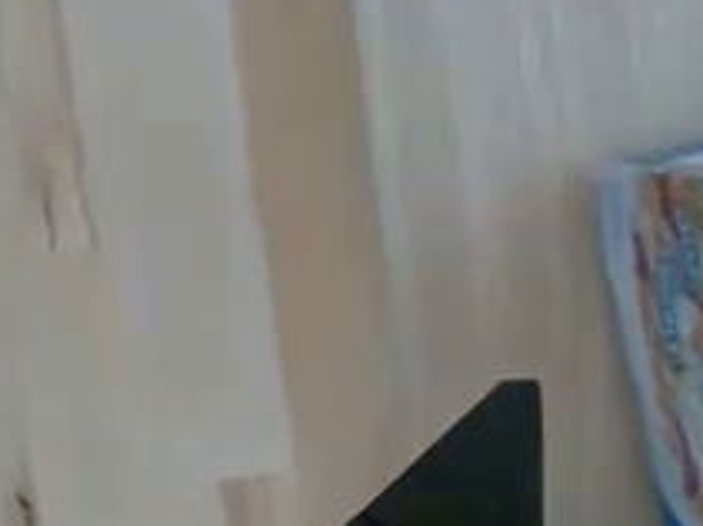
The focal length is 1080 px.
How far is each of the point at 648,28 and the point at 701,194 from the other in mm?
40

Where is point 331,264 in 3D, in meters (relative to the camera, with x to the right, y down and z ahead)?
(-0.004, 0.000, 0.306)

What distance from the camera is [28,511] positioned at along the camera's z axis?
31.4 cm

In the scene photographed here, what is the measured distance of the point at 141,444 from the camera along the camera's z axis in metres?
0.312

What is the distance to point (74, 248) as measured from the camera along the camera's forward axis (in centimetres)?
30.4

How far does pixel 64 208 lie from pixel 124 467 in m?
0.073

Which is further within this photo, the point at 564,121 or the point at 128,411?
the point at 128,411

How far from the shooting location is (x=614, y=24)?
153 mm

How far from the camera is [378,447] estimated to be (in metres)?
0.314

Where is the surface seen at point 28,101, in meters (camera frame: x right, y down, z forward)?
(-0.082, -0.042, 0.298)

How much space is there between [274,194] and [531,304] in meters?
0.154

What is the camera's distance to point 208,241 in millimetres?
304

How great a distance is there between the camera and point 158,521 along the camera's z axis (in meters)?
0.315

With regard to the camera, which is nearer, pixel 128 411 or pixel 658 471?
pixel 658 471

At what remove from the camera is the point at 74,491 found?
0.313 meters

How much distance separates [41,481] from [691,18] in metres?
0.229

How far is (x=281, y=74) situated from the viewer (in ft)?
0.979

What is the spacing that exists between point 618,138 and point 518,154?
15mm

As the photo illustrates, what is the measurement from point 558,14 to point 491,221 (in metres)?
0.031

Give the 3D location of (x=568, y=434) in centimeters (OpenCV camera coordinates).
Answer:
(3.3, 2.6, 16.2)
